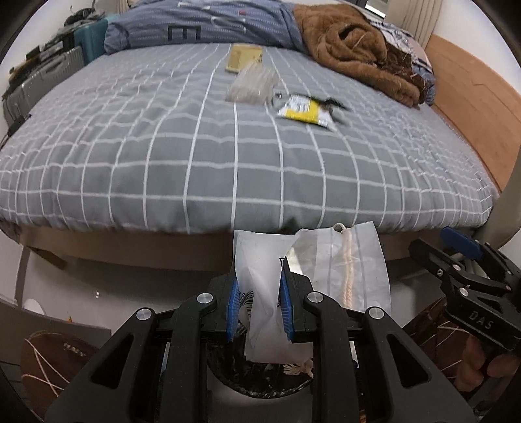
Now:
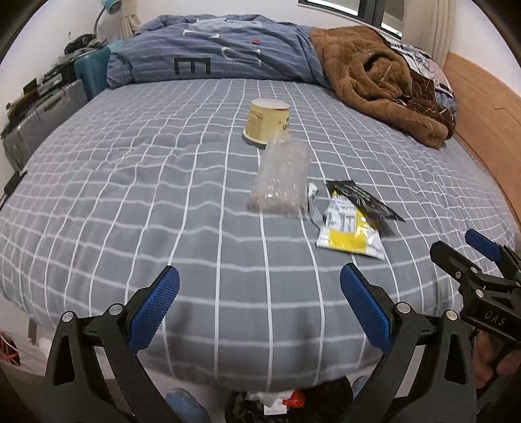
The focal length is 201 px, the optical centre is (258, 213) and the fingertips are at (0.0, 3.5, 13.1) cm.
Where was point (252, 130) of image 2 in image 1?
[232, 63]
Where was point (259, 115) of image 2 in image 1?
[238, 51]
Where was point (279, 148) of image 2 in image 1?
[252, 68]
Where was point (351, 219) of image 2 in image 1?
[305, 105]
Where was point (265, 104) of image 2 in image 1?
[244, 45]
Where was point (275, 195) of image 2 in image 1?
[246, 88]
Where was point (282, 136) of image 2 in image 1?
[255, 64]
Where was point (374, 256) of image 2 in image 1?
[326, 127]
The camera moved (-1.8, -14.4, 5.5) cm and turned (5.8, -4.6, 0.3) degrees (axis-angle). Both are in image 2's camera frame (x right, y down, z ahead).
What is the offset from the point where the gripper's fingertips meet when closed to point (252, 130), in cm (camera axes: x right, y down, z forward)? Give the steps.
Match in image 1: (232, 63)
Lens distortion: too large to triangulate
Depth by eye ≈ 31.7 cm
Right of the camera ≈ -1.1 cm
Down from the camera ≈ -13.9 cm
Offset = (right, down, depth) - fingertips = (-1.1, -13.9, 31.7) - (0.0, 3.5, 13.1) = (-1.1, -17.4, 18.6) cm
Between the fingers? no
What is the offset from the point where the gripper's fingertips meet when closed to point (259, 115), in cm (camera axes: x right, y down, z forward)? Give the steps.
Match in image 1: (238, 51)
Lens distortion: too large to triangulate
Depth by eye ≈ 29.3 cm
Right of the camera ≈ 0.0 cm
Down from the camera ≈ -15.8 cm
Offset = (right, down, depth) - fingertips = (0.0, -15.8, 29.3) - (0.0, 3.5, 13.1) = (0.0, -19.3, 16.2) cm
Between the fingers? no
